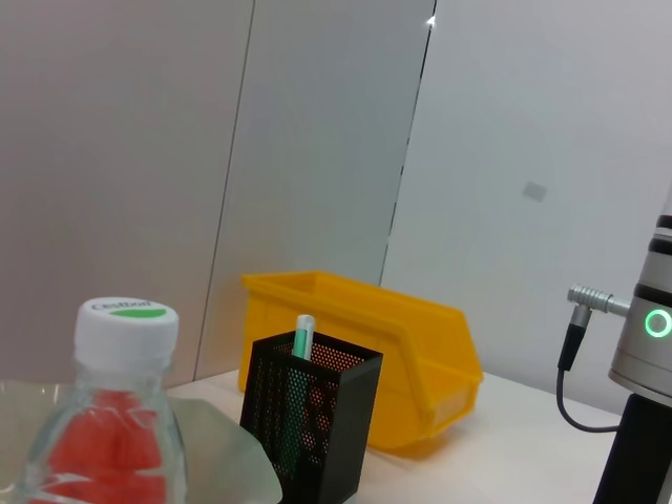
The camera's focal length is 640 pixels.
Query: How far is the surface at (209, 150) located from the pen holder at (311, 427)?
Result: Approximately 29.5 centimeters.
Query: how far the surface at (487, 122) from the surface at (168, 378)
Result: Approximately 58.7 centimeters.
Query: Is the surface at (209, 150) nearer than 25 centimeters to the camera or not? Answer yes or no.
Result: No.
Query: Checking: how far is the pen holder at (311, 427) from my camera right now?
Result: Approximately 43.0 centimeters.
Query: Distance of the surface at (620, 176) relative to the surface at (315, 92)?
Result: Approximately 43.3 centimeters.
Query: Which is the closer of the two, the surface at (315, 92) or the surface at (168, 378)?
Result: The surface at (168, 378).
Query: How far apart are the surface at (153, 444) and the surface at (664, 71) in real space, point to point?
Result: Approximately 85.2 centimeters.
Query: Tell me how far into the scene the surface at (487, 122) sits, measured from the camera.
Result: Approximately 93.8 centimeters.
